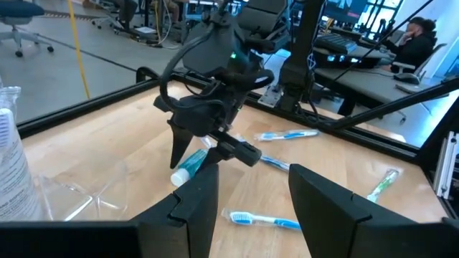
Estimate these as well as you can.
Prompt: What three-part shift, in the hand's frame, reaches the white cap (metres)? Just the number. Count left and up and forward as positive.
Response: 0.088, -0.131, 0.214

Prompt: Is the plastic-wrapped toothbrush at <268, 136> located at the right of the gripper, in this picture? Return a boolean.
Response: True

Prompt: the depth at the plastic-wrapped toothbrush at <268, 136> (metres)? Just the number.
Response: 0.541

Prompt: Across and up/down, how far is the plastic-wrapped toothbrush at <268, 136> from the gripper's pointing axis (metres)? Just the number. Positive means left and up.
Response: -0.075, -0.141

